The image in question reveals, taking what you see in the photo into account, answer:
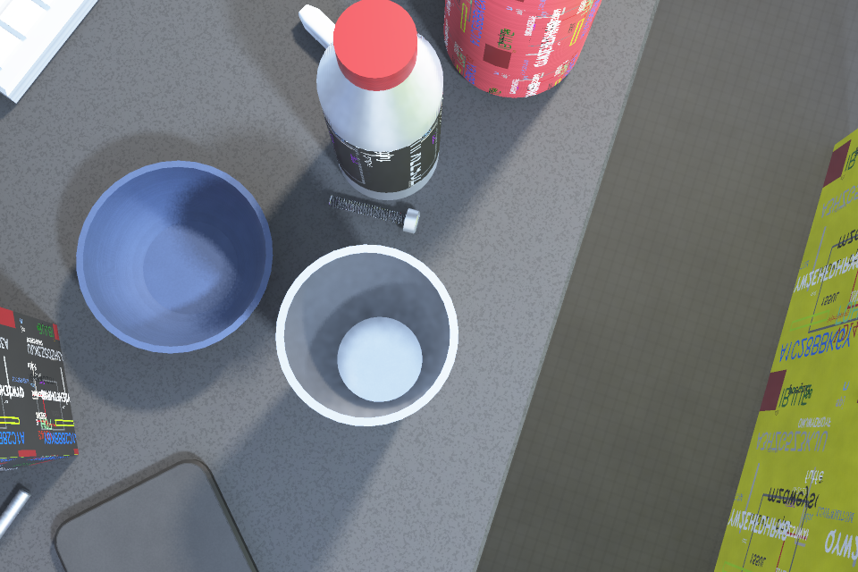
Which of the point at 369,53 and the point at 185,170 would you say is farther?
the point at 185,170

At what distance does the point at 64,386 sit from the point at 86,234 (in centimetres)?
7.5

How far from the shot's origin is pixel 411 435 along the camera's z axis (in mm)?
457

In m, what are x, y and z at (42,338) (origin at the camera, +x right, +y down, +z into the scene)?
(-0.176, 0.024, 0.440)

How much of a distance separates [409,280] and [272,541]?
0.15 m

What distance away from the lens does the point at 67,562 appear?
43.9cm

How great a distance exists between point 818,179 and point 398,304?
0.95m

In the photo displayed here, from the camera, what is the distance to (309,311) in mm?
382

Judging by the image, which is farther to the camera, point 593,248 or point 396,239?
point 593,248

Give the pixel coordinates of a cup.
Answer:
[366,335]

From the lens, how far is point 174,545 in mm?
440

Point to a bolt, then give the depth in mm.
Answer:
(378, 213), 466 mm

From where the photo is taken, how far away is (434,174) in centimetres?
47.7

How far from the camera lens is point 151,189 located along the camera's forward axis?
0.45m

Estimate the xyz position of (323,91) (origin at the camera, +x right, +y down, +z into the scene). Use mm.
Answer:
(-41, -76, 379)

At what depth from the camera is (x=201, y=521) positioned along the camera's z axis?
44.2 centimetres

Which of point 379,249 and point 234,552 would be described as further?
point 234,552

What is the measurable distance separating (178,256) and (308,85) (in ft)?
0.35

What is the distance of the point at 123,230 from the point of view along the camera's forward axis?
0.46m
